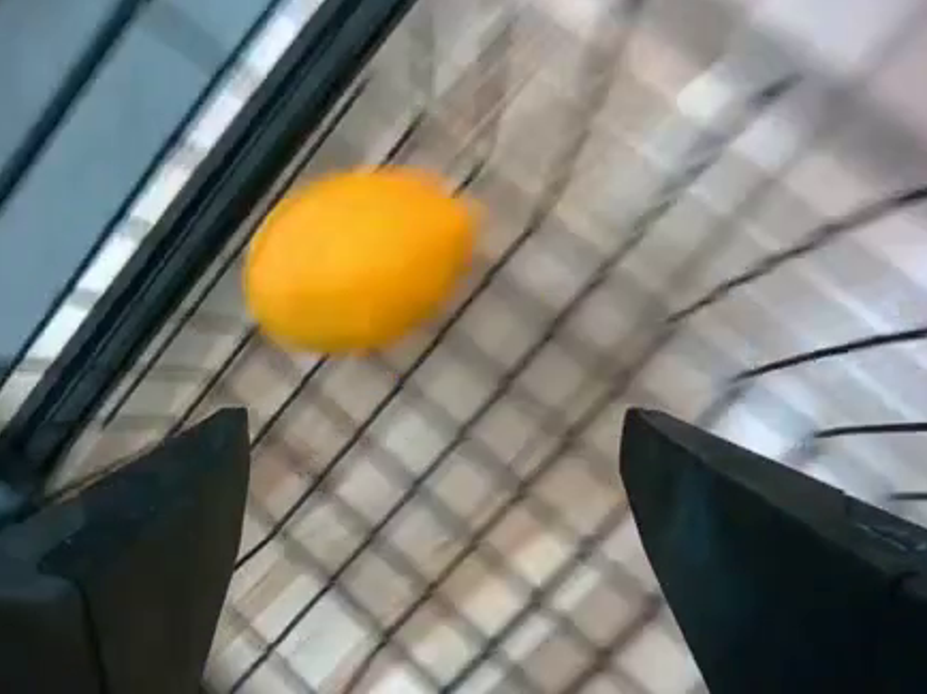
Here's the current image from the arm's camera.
Q1. To line the hand up with the orange fruit, how far left or right, and how far up or down in cm? Digits only. Positive means right and up.
A1. (-1.4, 0.6)

Q2. How far must I push the gripper forward so the fingertips line up with the orange fruit in cm? Digits only.
A2. 10.0

